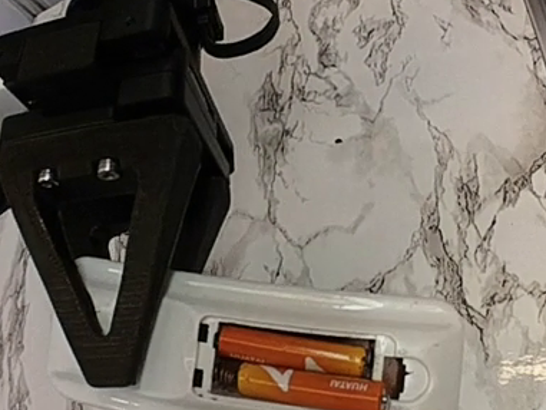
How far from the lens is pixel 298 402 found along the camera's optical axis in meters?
0.127

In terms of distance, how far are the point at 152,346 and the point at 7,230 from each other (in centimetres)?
46.1

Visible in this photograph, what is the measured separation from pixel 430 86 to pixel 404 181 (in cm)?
7.3

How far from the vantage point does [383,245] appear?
291mm

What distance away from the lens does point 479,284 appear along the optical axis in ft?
0.831

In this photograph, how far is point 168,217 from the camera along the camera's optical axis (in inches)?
5.27

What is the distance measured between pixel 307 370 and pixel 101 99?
9.8 centimetres

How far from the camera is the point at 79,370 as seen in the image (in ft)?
0.458

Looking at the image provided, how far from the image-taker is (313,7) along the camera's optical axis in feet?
1.313

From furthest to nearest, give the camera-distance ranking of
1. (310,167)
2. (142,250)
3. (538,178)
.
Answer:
(310,167)
(538,178)
(142,250)

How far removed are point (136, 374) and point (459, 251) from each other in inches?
7.90

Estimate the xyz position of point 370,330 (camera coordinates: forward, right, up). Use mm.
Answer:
(132, 27, -36)

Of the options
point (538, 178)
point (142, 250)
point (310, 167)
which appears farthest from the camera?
point (310, 167)

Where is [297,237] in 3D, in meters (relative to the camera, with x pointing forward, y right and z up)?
(0.323, 0.016, -0.021)

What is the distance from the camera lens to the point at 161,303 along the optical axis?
0.141 meters

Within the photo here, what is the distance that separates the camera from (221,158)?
17.8cm

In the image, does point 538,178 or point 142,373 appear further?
point 538,178

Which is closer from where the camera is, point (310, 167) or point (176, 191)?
point (176, 191)

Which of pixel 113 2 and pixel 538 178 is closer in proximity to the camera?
pixel 113 2

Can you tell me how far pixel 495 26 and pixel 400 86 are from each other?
8.5cm

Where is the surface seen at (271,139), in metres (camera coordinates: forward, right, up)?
(0.364, -0.001, 0.049)

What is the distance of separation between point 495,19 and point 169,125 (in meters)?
0.283

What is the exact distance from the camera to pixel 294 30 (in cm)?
40.0
